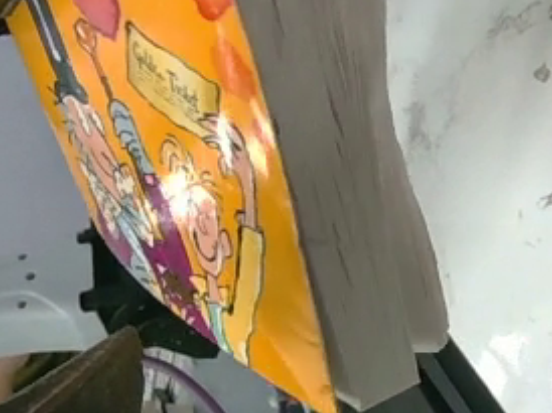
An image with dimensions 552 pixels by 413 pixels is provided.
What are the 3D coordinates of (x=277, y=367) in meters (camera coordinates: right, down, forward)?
(0.000, 0.035, 0.170)

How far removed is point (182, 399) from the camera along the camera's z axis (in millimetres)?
870

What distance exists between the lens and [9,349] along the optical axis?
0.482m

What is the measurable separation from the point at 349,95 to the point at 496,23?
258 mm

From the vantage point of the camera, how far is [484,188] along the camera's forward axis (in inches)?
14.50

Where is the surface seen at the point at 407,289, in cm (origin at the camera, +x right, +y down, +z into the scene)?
(2.7, 1.7, 16.1)

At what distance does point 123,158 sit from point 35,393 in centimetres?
8.4

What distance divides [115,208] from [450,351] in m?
0.232

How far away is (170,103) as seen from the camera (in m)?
0.156

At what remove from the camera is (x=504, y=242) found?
35.0 centimetres

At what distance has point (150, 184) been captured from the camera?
0.609 feet

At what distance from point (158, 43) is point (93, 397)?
0.212 ft

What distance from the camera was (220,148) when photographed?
14.8 centimetres

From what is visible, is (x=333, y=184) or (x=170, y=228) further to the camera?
(x=170, y=228)

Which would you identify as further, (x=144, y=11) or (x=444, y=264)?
(x=444, y=264)

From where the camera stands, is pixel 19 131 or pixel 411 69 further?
pixel 19 131

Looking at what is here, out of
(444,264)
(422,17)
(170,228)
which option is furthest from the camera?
(422,17)

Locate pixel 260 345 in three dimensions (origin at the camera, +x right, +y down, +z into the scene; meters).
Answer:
(-0.003, 0.030, 0.172)

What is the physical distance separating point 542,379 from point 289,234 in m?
0.220

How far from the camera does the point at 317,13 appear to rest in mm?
128

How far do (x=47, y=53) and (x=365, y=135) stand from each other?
0.100 m

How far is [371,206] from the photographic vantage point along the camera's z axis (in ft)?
0.470

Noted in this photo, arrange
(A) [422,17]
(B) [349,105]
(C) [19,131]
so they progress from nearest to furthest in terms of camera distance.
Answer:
(B) [349,105], (A) [422,17], (C) [19,131]
